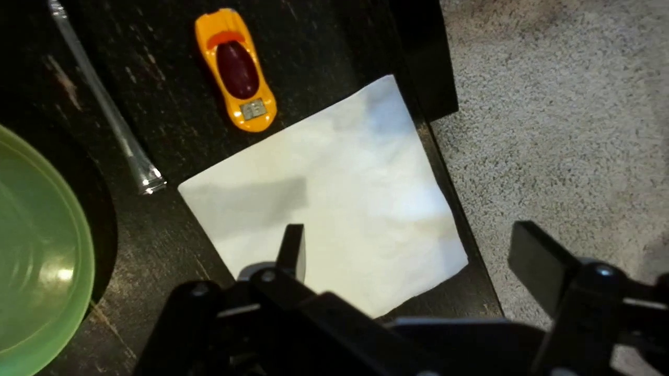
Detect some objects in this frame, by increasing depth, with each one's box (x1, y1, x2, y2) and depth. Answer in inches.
1. yellow toy car: [195, 8, 277, 132], 8.9 in
2. green plastic bowl: [0, 125, 95, 376], 9.6 in
3. silver metal utensil: [48, 0, 167, 194], 9.8 in
4. white paper napkin: [178, 76, 467, 317], 11.5 in

